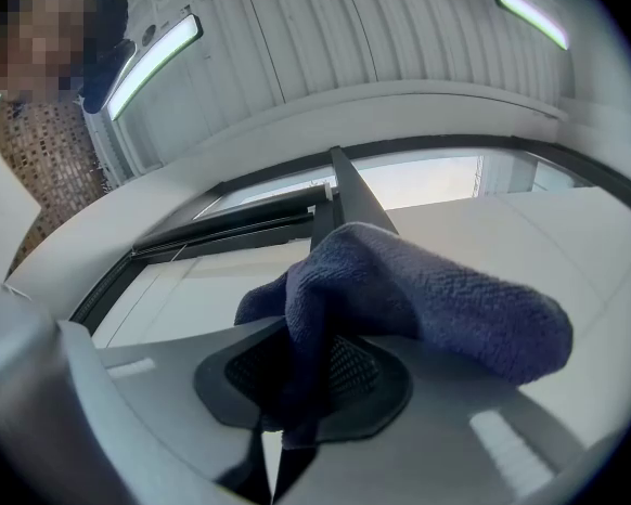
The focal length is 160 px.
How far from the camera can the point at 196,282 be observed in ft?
1.17

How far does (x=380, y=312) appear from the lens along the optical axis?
8.3 cm

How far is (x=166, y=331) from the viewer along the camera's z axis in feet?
0.83

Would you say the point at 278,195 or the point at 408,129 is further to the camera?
the point at 408,129

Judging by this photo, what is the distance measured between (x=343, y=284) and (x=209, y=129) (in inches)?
69.62

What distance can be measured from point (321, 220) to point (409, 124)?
1.17 meters

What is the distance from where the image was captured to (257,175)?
3.638 feet

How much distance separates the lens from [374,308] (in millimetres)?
84

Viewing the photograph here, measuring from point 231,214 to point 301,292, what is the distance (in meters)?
0.34

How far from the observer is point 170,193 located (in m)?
0.73

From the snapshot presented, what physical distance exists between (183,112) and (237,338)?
1969mm

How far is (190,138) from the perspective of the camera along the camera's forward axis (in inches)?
43.15

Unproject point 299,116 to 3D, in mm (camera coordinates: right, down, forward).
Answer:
(-95, -886, 860)

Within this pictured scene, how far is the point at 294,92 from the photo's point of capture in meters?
0.91

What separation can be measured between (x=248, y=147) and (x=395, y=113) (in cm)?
105.1

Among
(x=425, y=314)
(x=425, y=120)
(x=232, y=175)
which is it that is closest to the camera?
(x=425, y=314)

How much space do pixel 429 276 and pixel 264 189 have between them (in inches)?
48.93

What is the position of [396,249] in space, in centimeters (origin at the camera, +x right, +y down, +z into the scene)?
(4.0, -0.1, 7.6)

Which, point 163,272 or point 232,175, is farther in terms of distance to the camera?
point 232,175

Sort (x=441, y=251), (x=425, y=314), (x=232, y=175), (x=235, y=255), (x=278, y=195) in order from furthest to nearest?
(x=232, y=175) > (x=235, y=255) > (x=278, y=195) > (x=441, y=251) > (x=425, y=314)

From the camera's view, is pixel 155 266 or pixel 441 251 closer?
pixel 441 251

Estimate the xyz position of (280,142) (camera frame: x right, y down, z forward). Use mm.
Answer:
(-239, -759, 969)

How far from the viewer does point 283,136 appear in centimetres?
94.2
